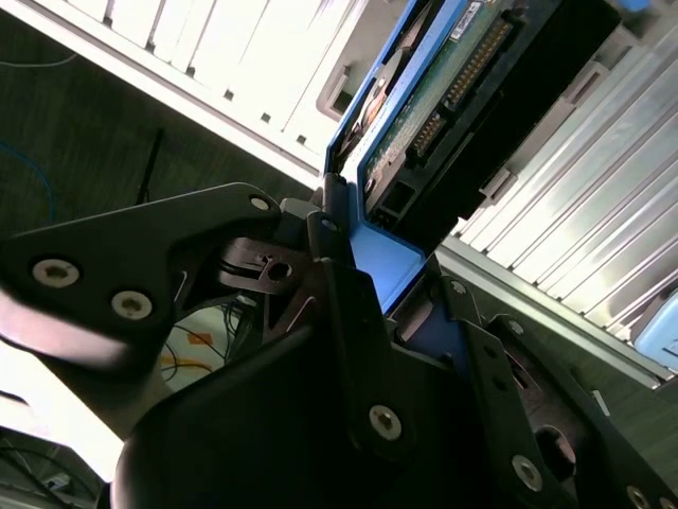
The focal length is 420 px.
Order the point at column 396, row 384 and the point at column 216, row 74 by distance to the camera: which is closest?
the point at column 396, row 384

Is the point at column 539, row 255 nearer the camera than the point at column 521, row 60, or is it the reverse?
the point at column 521, row 60

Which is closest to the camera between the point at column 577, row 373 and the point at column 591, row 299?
the point at column 591, row 299

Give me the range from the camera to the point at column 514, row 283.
496 millimeters

